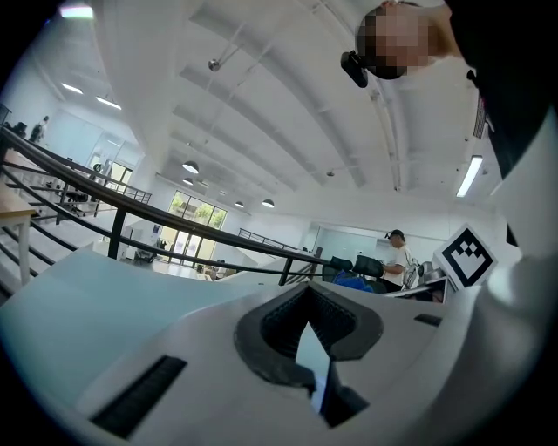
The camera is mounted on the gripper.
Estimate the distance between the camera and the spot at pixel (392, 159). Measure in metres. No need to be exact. 2.3 meters
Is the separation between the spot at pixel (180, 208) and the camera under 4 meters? No
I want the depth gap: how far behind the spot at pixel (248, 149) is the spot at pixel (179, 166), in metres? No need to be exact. 1.0 meters
